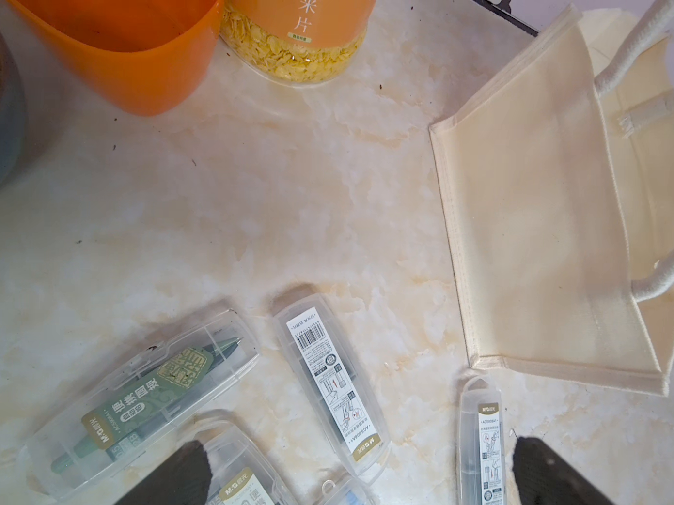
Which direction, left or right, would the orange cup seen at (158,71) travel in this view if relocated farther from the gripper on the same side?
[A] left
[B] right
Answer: [A] left
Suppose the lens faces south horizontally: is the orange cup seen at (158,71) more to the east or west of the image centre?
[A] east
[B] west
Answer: [A] east
